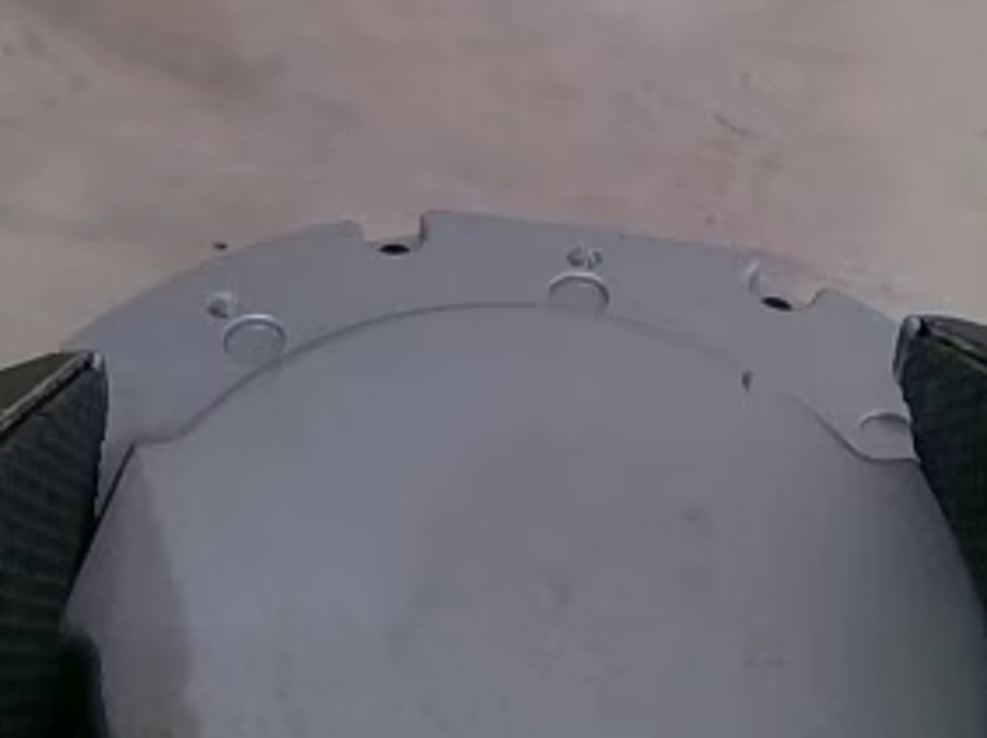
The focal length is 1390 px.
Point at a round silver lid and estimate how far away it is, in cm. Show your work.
Pixel: (523, 610)
Endpoints: (101, 734), (976, 600)
Apparent size = √((976 - 101)² + (734 - 600)²) = 885 px
True size ≈ 5.7 cm
Depth = focal length · true size / apparent size = 1390 · 5.7 / 885 = 9.0 cm
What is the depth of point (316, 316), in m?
0.11
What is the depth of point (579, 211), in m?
0.17
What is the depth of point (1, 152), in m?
0.16
